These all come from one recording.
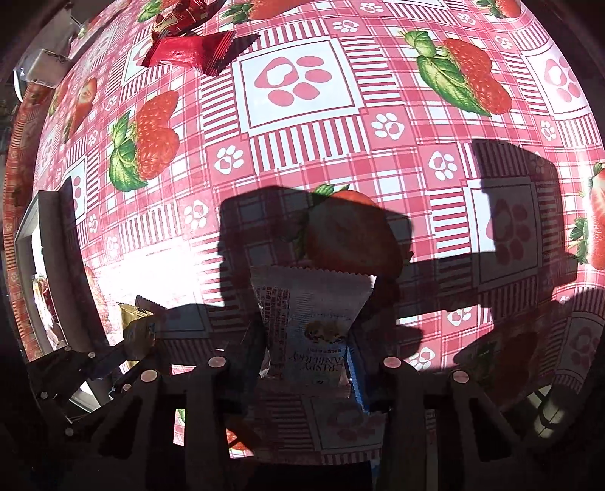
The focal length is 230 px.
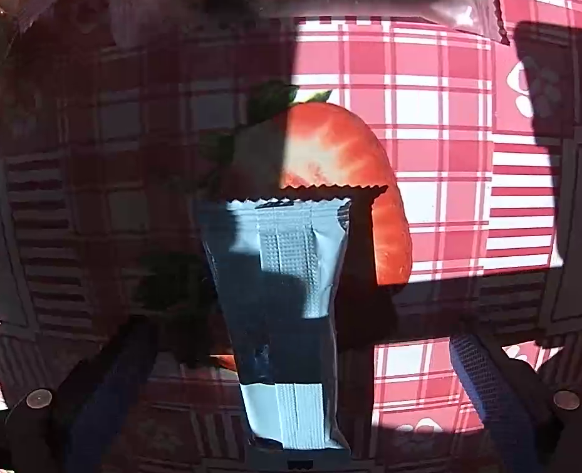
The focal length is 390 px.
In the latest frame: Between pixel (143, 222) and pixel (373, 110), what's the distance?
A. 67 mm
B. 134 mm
A.
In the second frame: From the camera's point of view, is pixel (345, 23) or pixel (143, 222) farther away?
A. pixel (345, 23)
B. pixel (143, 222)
B.
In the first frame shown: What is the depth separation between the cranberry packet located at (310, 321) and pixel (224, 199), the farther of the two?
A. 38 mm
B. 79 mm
A.
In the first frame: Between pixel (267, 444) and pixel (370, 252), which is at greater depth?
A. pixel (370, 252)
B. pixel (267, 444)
B.
